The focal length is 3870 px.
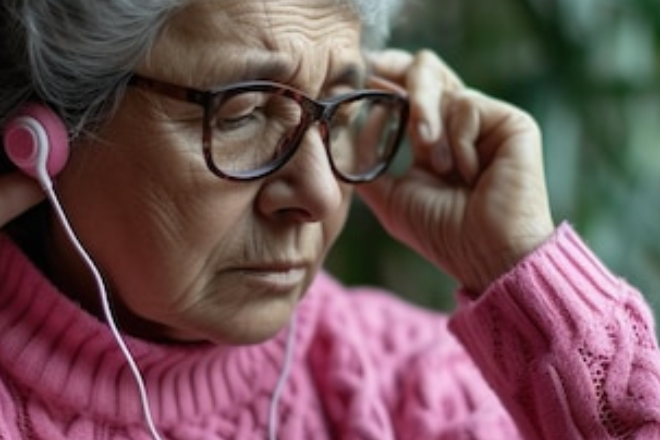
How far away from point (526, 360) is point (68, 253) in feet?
1.26

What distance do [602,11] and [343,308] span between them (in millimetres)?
1684

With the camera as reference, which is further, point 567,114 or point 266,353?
point 567,114

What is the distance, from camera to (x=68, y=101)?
2.99 meters

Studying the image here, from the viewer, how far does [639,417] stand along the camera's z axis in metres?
3.05

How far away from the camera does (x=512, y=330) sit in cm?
311

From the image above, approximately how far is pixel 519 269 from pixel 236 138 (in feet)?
0.90

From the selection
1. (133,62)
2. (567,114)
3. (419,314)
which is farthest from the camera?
(567,114)

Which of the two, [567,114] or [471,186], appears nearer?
[471,186]

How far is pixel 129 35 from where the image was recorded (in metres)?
2.94

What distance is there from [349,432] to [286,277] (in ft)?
1.03

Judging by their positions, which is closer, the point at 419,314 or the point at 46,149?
the point at 46,149

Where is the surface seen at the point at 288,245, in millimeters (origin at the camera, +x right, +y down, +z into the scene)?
(-33, 20, 3064)

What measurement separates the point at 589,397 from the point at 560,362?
4 centimetres

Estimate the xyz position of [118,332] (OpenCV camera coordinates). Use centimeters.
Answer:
(-17, 9, 312)

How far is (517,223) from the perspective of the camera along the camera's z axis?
3216 millimetres

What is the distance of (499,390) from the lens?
3.17 metres

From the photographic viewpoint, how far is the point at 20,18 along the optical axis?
9.82 feet

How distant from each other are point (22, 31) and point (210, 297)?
0.84ft

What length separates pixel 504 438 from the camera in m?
3.39

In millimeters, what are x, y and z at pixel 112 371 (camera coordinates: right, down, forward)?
(-175, 122, 3106)

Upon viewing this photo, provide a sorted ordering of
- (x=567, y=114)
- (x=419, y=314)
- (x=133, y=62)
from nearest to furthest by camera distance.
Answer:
(x=133, y=62) < (x=419, y=314) < (x=567, y=114)

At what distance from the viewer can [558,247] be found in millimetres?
3143
